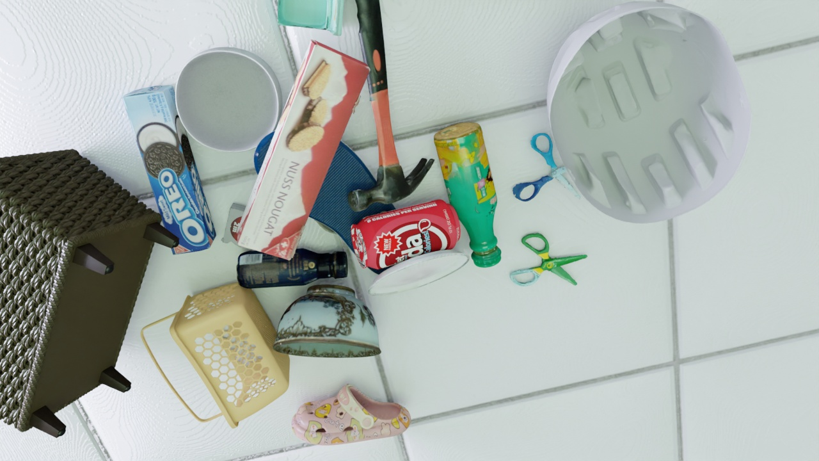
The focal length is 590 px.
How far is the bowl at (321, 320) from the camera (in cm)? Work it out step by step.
Edge pixels: (273, 344), (379, 343)
Real size ~ 15.8 cm
Apparent size = sqrt((379 - 273)**2 + (344 - 343)**2) = 106 px
Distance from the camera = focal length * real size / apparent size = 590 * 15.8 / 106 = 87.9 cm
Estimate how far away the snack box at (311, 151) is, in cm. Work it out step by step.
Edge pixels: (341, 52), (261, 251)
Real size ~ 26.9 cm
Apparent size = sqrt((341 - 261)**2 + (251 - 52)**2) = 214 px
Distance from the camera = focal length * real size / apparent size = 590 * 26.9 / 214 = 74.2 cm
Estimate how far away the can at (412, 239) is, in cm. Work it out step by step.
Edge pixels: (352, 248), (458, 217)
Real size ~ 15.5 cm
Apparent size = sqrt((458 - 352)**2 + (248 - 217)**2) = 110 px
Distance from the camera = focal length * real size / apparent size = 590 * 15.5 / 110 = 83.1 cm
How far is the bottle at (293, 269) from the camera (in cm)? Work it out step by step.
Edge pixels: (236, 270), (347, 266)
Real size ~ 16.4 cm
Apparent size = sqrt((347 - 236)**2 + (270 - 266)**2) = 111 px
Distance from the camera = focal length * real size / apparent size = 590 * 16.4 / 111 = 87.2 cm
